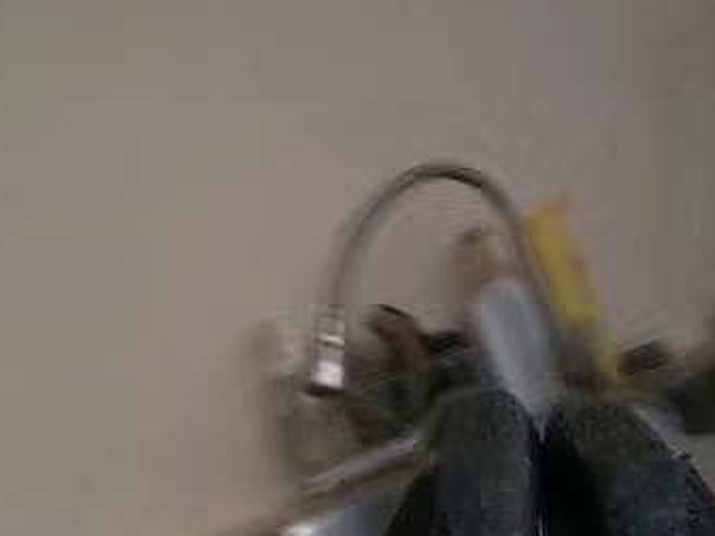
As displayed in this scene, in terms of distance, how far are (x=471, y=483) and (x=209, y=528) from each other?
811 mm

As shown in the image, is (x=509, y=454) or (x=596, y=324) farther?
(x=596, y=324)

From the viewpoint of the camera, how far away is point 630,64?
85.6cm

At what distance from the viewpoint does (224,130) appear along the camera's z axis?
884 millimetres

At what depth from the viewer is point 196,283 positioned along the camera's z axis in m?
0.87

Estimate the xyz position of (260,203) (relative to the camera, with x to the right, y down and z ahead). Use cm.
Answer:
(-9.2, -6.1, 86.9)

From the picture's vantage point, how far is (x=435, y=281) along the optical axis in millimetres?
840

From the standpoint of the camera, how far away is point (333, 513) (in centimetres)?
66.3

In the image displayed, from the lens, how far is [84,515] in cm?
85.1

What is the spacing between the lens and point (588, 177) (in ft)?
2.77

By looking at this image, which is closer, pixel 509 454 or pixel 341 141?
pixel 509 454

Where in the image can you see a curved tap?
(358, 228)

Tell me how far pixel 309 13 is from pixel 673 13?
36.4 cm

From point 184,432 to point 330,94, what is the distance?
357mm

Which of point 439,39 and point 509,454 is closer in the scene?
point 509,454

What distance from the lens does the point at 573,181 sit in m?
0.85

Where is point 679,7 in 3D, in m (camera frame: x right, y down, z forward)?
(0.325, -0.265, 0.858)

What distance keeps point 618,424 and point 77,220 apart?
2.839ft
